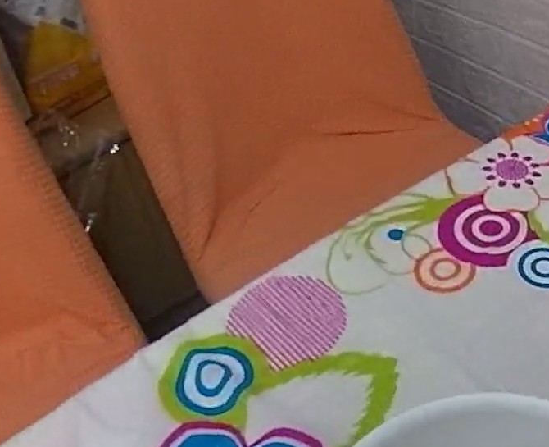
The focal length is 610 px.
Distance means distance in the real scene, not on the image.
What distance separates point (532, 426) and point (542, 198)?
0.568 ft

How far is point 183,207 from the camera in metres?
0.704

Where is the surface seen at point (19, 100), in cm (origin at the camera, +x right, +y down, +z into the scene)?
(-38.6, -19.4, 85.3)

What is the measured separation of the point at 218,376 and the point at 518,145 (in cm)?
22.8

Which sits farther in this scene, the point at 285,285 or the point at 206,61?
the point at 206,61

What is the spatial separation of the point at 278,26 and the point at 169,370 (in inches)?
21.21

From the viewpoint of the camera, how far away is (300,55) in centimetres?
74.3

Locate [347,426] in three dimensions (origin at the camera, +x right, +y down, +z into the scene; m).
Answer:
(0.029, 0.084, 0.241)

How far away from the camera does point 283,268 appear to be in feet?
1.045

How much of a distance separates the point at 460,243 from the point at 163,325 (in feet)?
2.448

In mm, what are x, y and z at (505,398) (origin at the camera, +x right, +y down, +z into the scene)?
(75, 56, 182)

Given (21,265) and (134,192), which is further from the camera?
(134,192)

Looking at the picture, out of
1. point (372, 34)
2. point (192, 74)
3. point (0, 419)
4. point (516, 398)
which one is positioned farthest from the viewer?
point (372, 34)

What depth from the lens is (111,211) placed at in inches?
35.44

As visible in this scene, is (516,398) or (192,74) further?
(192,74)

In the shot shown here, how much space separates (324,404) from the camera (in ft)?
0.825

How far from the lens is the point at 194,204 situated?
0.711 metres

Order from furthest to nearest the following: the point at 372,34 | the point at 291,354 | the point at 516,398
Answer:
the point at 372,34
the point at 291,354
the point at 516,398

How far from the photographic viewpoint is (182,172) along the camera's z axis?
27.56 inches

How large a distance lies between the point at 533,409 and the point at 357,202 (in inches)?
21.56

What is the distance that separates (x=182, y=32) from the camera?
67.3cm

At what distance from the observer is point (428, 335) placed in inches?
10.49

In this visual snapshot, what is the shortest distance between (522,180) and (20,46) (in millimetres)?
826
